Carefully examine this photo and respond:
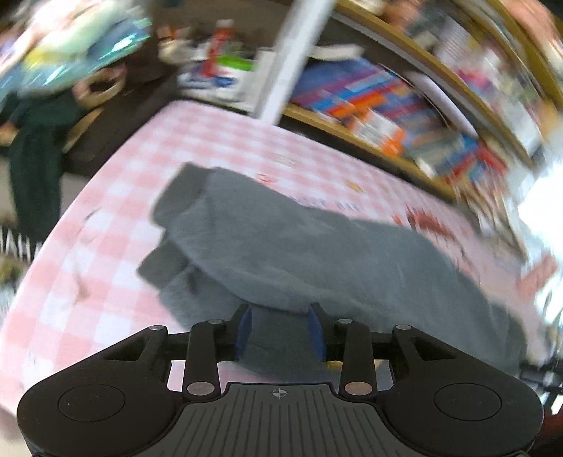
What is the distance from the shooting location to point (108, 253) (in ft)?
0.660

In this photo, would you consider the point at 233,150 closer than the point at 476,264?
Yes

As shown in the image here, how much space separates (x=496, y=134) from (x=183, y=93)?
0.965 metres

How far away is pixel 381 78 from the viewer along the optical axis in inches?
22.31

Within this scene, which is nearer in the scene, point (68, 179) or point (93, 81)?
point (68, 179)

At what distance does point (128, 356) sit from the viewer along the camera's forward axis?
7.3 centimetres

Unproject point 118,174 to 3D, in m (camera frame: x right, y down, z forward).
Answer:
(-0.194, -0.068, 0.275)

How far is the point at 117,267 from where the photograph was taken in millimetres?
196

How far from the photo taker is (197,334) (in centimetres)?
8.6

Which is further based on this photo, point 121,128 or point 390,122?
point 390,122

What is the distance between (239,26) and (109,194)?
0.654 metres

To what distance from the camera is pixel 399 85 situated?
0.577 metres

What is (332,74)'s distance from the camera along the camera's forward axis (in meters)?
0.565

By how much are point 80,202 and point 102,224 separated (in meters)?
0.045

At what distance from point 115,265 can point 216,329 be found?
15.7 centimetres

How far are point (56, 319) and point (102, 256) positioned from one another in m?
0.072

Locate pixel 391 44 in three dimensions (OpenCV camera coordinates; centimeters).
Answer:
(28.1, -47.9, 53.0)

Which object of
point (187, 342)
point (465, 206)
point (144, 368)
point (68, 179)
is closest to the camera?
point (144, 368)

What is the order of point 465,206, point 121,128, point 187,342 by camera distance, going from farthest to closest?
1. point 465,206
2. point 121,128
3. point 187,342

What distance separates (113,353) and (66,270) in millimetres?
160

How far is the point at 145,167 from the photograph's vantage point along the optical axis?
302 millimetres

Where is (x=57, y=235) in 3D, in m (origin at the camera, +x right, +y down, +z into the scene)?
(-0.209, 0.003, 0.186)

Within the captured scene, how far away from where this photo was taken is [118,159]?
0.961ft
